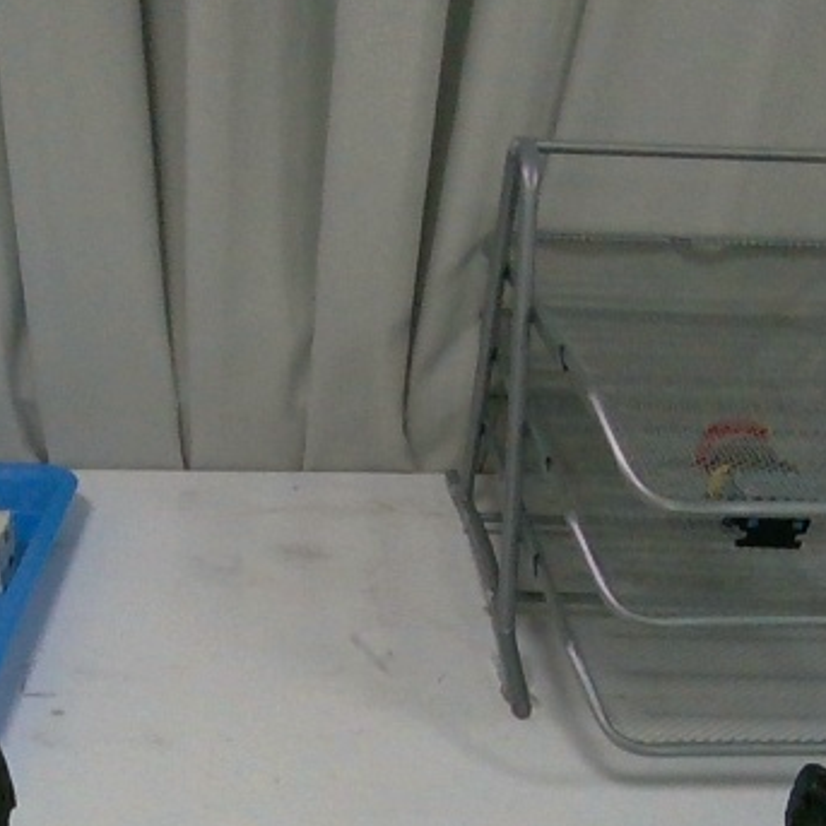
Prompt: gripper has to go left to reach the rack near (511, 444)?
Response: no

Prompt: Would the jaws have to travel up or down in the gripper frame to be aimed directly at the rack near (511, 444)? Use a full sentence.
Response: To aim directly at the rack near (511, 444), the end effector must shift, in its own frame, down.

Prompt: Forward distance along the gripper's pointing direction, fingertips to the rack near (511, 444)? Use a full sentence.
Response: The fingertips would come level with the rack near (511, 444) after a forward move of 15.5 inches.

